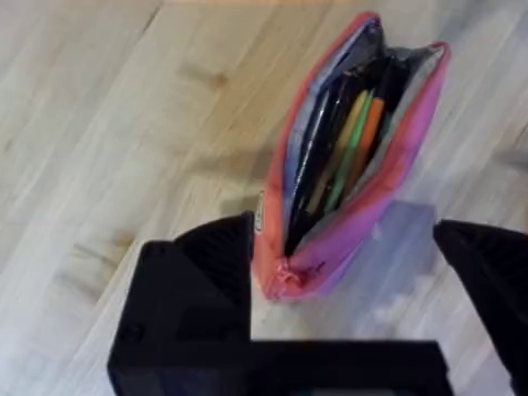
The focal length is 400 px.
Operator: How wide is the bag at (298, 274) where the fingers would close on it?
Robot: Around 3.5 inches.
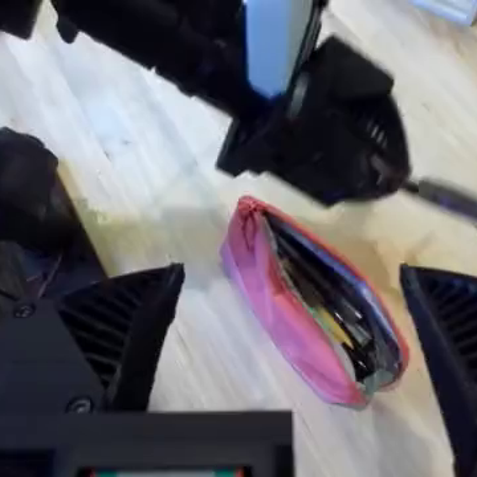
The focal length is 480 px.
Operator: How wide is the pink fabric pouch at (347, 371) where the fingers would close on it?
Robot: Around 4.0 inches.
